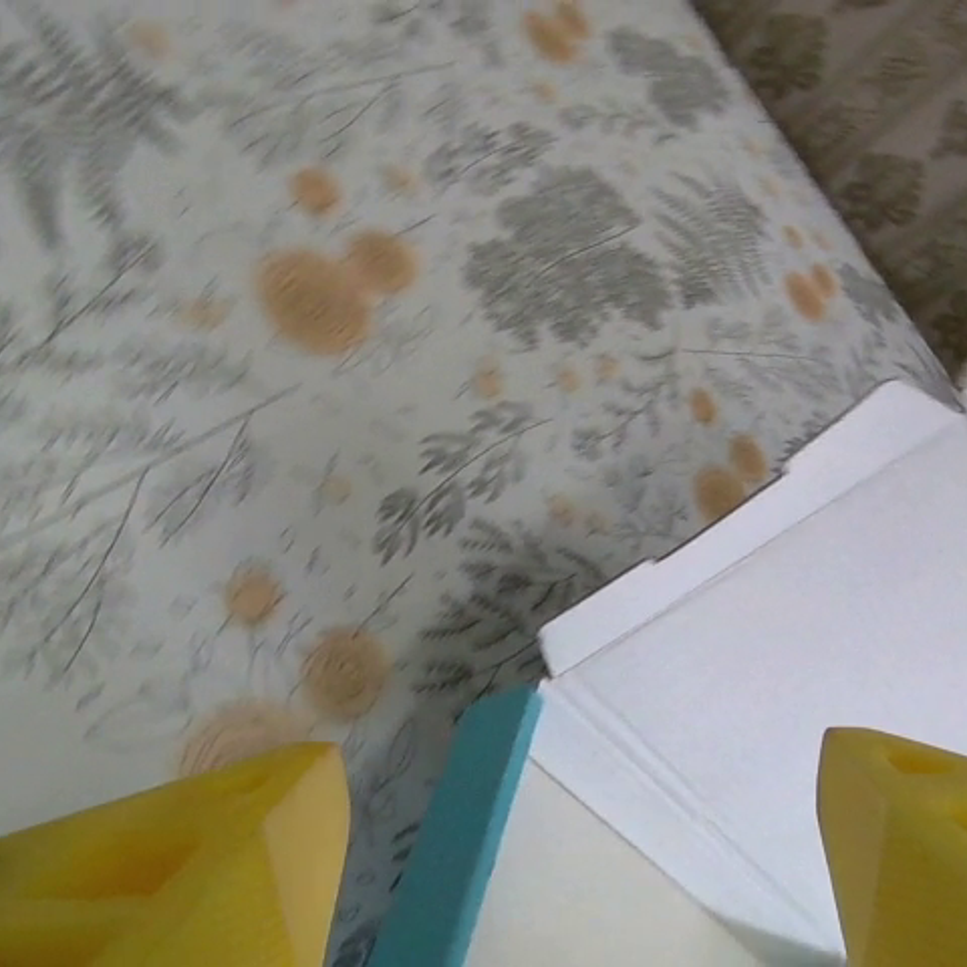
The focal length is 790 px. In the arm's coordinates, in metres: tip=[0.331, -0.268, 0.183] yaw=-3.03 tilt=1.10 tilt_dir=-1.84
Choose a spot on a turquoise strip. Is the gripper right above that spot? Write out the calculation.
Turquoise strip: at (428, 927)
Spot straight below the gripper: (219, 863)
Offset right in the image ≈ 0.032 m
Offset up in the image ≈ -0.016 m
Image right, in the arm's axes = (cos(yaw), sin(yaw)) = (cos(-3.03), sin(-3.03)) = (-0.994, -0.111)
Image up, in the arm's axes = (-sin(yaw), cos(yaw)) = (0.111, -0.994)
Move = offset right × image right + offset up × image up = 0.032 × (-0.994, -0.111) + (-0.016) × (0.111, -0.994) = (-0.034, 0.012) m
Target = tip + move = (0.331, -0.268) + (-0.034, 0.012) = (0.297, -0.256) m
Distance to move = √((-0.034)² + 0.012²) = 0.036 m
Lined up (within 0.02 m)? 0.036 ≥ 0.02, so no
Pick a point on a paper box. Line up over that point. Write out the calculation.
Paper box: at (881, 593)
Spot straight below the gripper: (219, 863)
Offset right in the image ≈ 0.128 m
Offset up in the image ≈ 0.063 m
Image right, in the arm's axes = (cos(yaw), sin(yaw)) = (cos(-3.03), sin(-3.03)) = (-0.994, -0.111)
Image up, in the arm's axes = (-sin(yaw), cos(yaw)) = (0.111, -0.994)
Move = offset right × image right + offset up × image up = 0.128 × (-0.994, -0.111) + 0.063 × (0.111, -0.994) = (-0.120, -0.077) m
Target = tip + move = (0.331, -0.268) + (-0.120, -0.077) = (0.211, -0.345) m
Distance to move = √((-0.120)² + (-0.077)²) = 0.143 m
Already lined up (within 0.02 m)? 0.143 ≥ 0.02, so no
